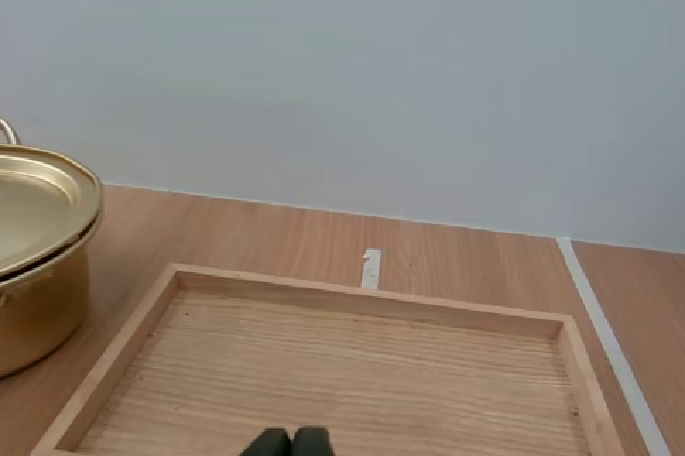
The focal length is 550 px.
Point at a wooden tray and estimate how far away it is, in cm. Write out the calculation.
Position in the image: (463, 412)
Edges: (85, 380), (624, 452)
Size in pixels = √((624 - 85)² + (452 - 380)²) = 544 px
Physical size ≈ 25.9 cm
Depth = focal length · physical size / size in pixels = 550 · 25.9 / 544 = 26.2 cm
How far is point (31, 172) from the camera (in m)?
0.338
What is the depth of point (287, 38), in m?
0.404
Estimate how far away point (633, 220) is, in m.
0.466
